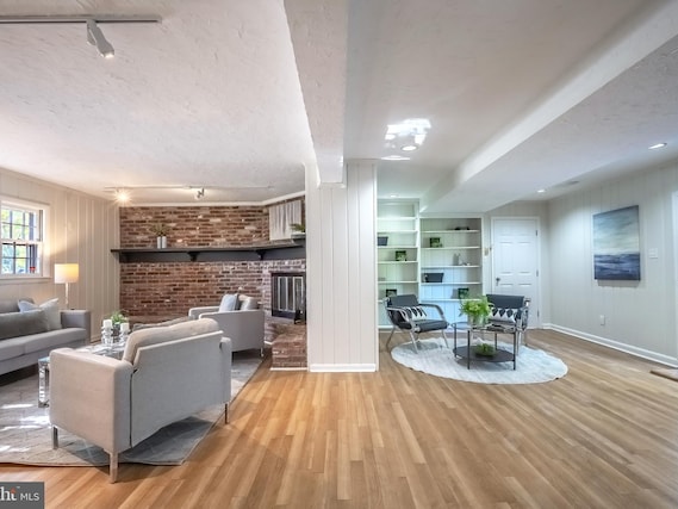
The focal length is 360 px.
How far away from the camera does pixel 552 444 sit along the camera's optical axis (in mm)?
2475

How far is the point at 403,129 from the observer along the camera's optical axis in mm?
3317

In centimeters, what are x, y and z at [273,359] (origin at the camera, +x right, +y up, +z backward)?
(-80, -127, -438)

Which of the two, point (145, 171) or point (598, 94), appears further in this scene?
point (145, 171)

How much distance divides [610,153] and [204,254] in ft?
20.0

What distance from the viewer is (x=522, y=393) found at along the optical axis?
3.42m

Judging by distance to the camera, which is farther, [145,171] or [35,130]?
[145,171]

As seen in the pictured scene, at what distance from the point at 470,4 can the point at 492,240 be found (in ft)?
18.8

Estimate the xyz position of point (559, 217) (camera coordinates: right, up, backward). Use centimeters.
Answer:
(397, 67, -644)

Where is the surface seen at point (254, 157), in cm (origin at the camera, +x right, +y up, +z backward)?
(-99, 113, -421)

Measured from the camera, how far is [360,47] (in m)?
2.04

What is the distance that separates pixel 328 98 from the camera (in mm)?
2151

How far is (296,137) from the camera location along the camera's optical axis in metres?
3.56

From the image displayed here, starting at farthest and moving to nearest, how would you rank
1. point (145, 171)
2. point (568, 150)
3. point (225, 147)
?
point (145, 171) > point (225, 147) > point (568, 150)

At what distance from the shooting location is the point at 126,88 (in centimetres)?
256

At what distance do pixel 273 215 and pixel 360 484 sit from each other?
5026 millimetres

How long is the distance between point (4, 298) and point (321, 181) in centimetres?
429

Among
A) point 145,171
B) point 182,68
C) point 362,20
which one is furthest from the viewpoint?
point 145,171

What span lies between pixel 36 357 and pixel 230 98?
12.1 feet

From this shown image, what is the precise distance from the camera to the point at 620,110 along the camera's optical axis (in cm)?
231

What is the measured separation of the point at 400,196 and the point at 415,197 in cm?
34

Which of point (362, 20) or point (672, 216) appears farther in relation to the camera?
point (672, 216)

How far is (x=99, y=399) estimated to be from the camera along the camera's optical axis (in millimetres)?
2122
